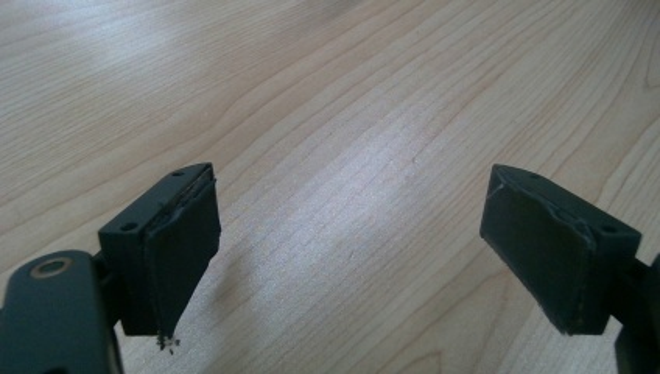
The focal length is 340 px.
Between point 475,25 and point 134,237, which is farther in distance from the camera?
point 475,25

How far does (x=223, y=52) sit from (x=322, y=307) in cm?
13.0

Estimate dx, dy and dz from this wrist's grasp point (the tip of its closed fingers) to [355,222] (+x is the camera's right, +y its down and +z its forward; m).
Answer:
(0.000, 0.011, 0.018)

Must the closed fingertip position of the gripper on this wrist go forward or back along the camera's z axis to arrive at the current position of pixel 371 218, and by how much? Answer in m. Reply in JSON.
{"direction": "forward", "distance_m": 0.019}

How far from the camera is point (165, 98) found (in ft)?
0.495

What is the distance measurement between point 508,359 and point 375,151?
0.089 m

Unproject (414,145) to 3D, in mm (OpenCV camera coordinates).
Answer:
(37, -18, 148)

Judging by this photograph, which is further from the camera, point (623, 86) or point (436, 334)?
point (623, 86)

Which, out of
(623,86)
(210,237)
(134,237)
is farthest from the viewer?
(623,86)

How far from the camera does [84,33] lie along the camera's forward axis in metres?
0.167

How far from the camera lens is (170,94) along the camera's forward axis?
0.499ft

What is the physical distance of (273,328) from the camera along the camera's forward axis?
0.360 feet

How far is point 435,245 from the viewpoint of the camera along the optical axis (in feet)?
0.416

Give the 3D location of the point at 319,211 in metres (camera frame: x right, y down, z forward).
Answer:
(-0.004, 0.009, 0.130)

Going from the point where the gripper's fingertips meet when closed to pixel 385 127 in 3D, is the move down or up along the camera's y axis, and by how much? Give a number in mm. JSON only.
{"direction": "up", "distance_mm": 29}

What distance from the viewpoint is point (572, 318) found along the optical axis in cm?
7.1

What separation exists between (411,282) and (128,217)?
9.1cm

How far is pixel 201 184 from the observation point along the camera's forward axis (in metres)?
0.090

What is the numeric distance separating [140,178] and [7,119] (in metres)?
0.066

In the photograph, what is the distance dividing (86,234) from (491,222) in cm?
13.5

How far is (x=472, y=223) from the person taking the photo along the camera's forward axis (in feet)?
0.434

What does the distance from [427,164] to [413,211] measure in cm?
2.4

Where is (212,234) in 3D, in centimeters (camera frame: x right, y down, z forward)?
(-3.3, 1.3, 9.5)

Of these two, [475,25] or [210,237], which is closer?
[210,237]

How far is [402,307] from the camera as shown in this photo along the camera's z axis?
11.6 centimetres

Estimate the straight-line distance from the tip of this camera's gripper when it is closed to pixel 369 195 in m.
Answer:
0.024

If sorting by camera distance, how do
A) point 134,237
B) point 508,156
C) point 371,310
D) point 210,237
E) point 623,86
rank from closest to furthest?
point 134,237 → point 210,237 → point 371,310 → point 508,156 → point 623,86
